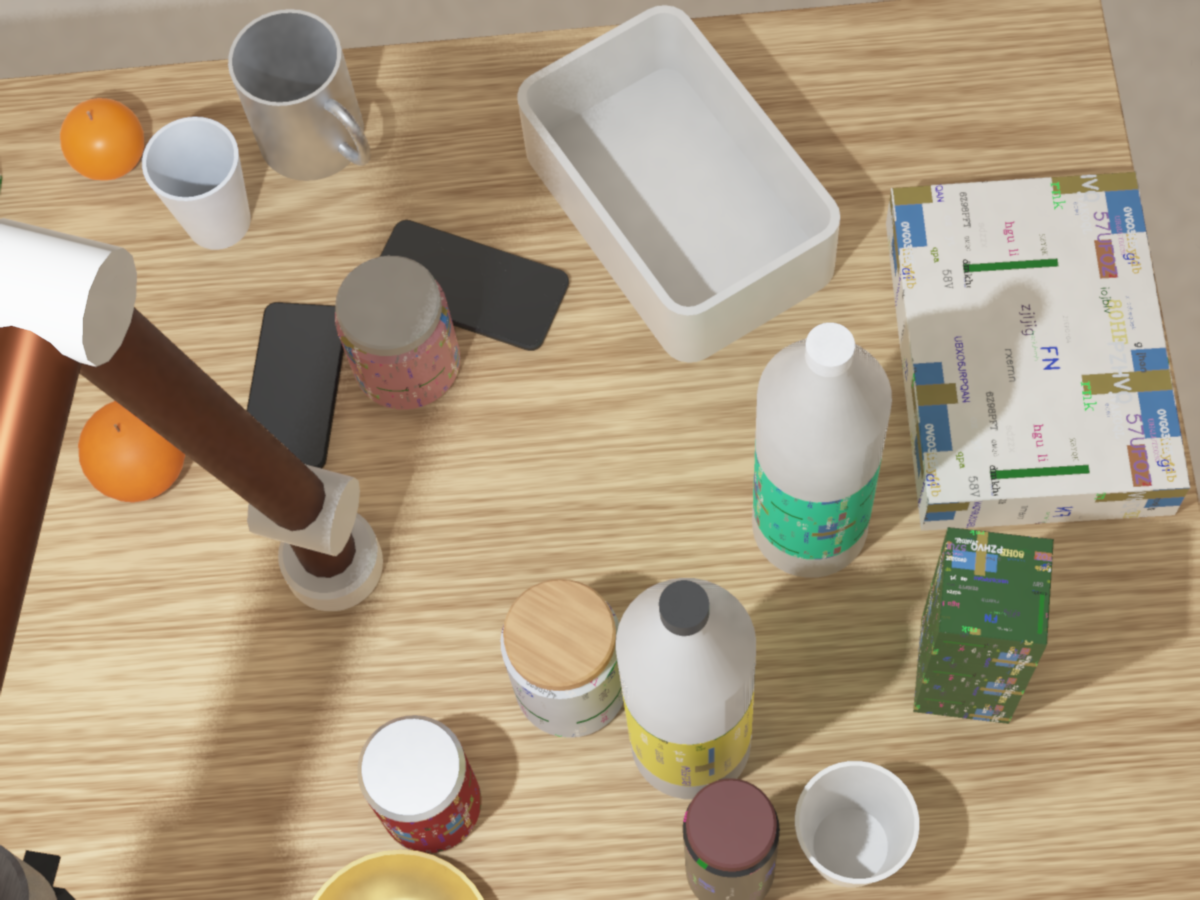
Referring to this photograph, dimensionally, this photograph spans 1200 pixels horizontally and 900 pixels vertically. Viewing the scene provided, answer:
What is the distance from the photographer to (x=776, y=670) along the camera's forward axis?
1.515m

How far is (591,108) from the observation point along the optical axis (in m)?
1.709

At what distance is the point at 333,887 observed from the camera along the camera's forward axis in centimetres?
144.1

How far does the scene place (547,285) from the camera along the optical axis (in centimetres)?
164.1

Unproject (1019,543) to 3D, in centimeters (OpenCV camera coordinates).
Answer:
(27.4, 6.1, 134.1)

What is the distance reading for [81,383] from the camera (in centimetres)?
163.8

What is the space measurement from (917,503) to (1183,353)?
0.847m

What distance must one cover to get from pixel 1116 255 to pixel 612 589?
463 mm

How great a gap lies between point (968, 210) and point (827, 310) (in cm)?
13.5

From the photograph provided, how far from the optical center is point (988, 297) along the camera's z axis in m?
1.561

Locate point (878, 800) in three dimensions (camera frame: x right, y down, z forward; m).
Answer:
(0.196, 0.246, 1.439)

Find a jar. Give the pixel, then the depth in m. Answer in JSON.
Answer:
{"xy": [563, 657], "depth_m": 1.394}

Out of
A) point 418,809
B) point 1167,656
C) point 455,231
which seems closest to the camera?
point 418,809

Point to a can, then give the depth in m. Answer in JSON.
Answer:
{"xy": [419, 783], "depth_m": 1.384}

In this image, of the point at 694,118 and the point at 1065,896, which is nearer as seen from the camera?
the point at 1065,896

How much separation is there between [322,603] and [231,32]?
120.1 centimetres

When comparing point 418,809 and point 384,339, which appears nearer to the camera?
point 418,809

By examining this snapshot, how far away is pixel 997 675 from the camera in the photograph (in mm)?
1388

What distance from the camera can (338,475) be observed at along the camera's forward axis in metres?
1.440
